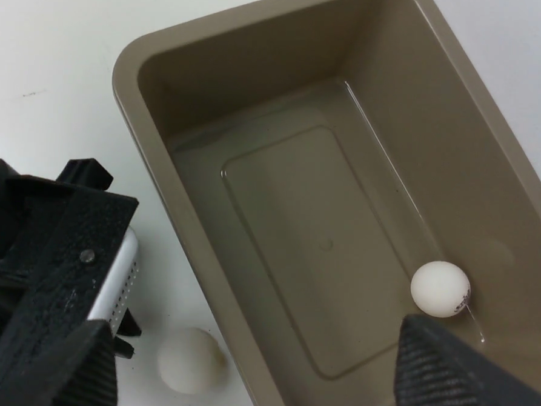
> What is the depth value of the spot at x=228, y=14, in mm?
Approx. 342 millimeters
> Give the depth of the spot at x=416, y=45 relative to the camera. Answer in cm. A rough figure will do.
Approx. 39 centimeters
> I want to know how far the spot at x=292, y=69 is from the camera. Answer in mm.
Approx. 413 millimeters
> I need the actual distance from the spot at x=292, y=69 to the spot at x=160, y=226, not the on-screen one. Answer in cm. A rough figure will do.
Approx. 15 centimeters
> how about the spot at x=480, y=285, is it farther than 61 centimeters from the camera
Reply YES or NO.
NO
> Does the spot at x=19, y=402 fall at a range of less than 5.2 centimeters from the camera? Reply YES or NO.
NO
